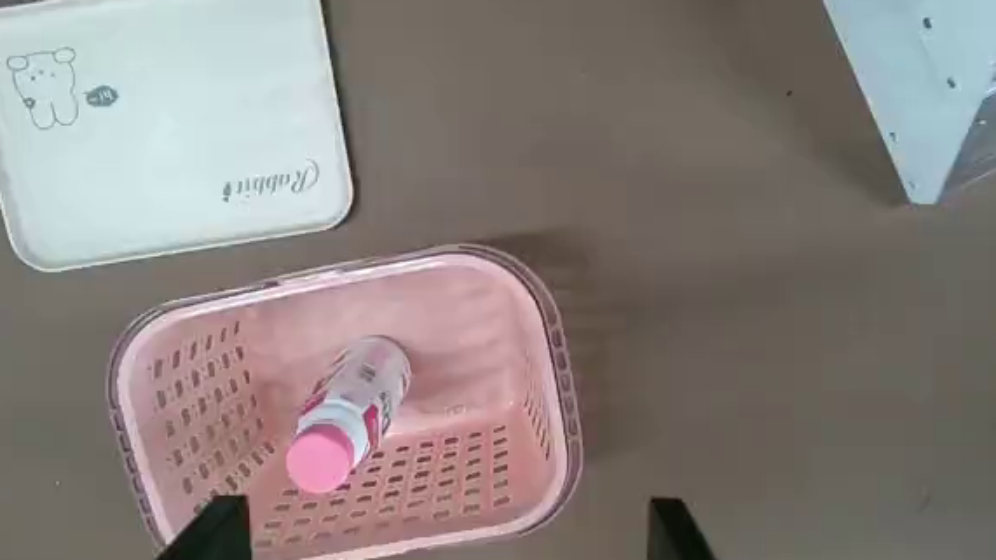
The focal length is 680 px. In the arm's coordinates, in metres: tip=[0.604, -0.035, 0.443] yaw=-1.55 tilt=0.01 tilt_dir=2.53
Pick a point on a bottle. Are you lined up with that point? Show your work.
Bottle: at (347, 416)
Going straight down, the gripper lands at: (493, 276)
Error right in the picture: about -0.090 m
Error up in the picture: about -0.068 m
Picture right, in the arm's axes = (cos(yaw), sin(yaw)) = (cos(-1.55), sin(-1.55)) = (0.021, -1.000)
Picture up, in the arm's axes = (-sin(yaw), cos(yaw)) = (1.000, 0.021)
Move = error right * picture right + error up * picture up = -0.090 * (0.021, -1.000) + (-0.068) * (1.000, 0.021) = (-0.070, 0.089) m
Target = tip + move = (0.604, -0.035) + (-0.070, 0.089) = (0.534, 0.054) m
Length of the move = sqrt((-0.070)^2 + 0.089^2) = 0.113 m
Lined up (within 0.02 m)? 0.113 >= 0.02, so no
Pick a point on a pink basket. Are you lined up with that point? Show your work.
Pink basket: at (541, 402)
Going straight down, the gripper lands at: (493, 276)
Error right in the picture: about 0.036 m
Error up in the picture: about -0.071 m
Picture right, in the arm's axes = (cos(yaw), sin(yaw)) = (cos(-1.55), sin(-1.55)) = (0.021, -1.000)
Picture up, in the arm's axes = (-sin(yaw), cos(yaw)) = (1.000, 0.021)
Move = error right * picture right + error up * picture up = 0.036 * (0.021, -1.000) + (-0.071) * (1.000, 0.021) = (-0.070, -0.037) m
Target = tip + move = (0.604, -0.035) + (-0.070, -0.037) = (0.534, -0.072) m
Length of the move = sqrt((-0.070)^2 + (-0.037)^2) = 0.079 m
Lined up (within 0.02 m)? 0.079 >= 0.02, so no
